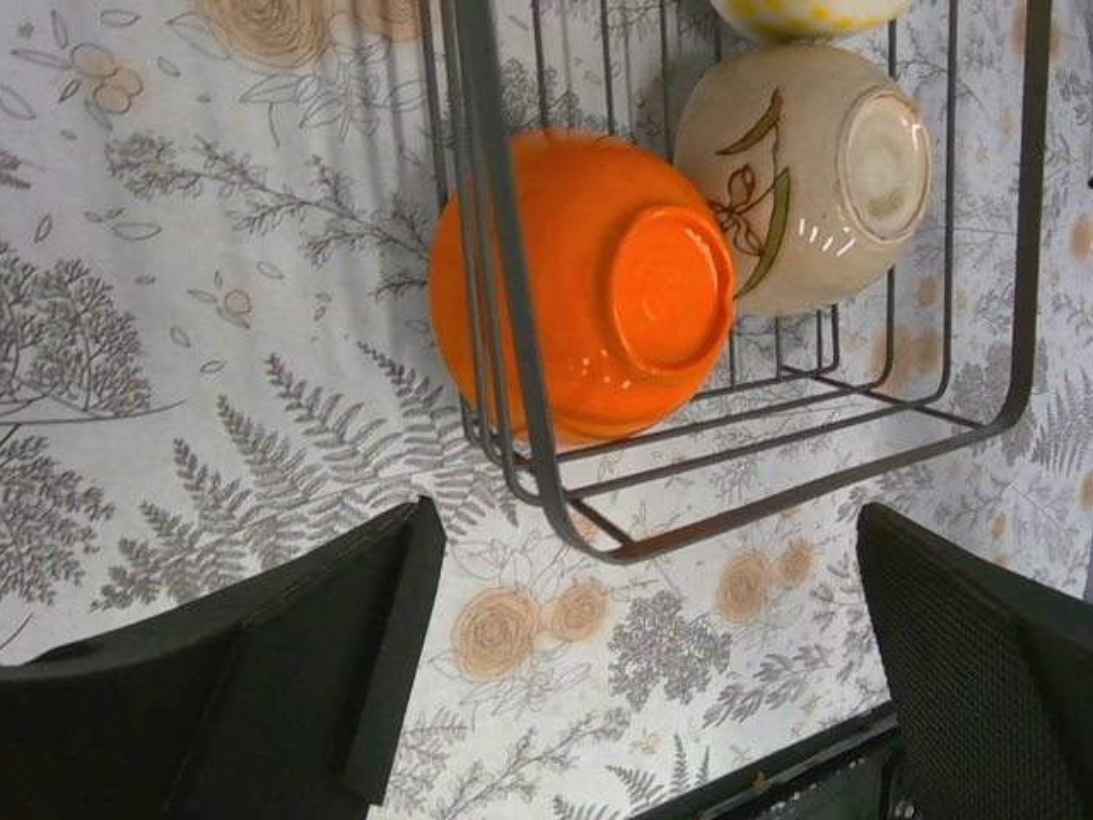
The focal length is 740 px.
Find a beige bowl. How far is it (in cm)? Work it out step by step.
Location: (803, 152)
Opposite edges: (757, 50), (863, 287)
Apparent size = sqrt((863 - 757)**2 + (287 - 50)**2) = 260 px
Real size ~ 10.1 cm
Distance from the camera = focal length * real size / apparent size = 740 * 10.1 / 260 = 28.7 cm
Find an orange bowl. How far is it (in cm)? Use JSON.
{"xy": [627, 257], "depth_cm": 22.4}
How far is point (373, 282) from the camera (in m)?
0.255
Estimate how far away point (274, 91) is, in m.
0.228
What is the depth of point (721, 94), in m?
0.283
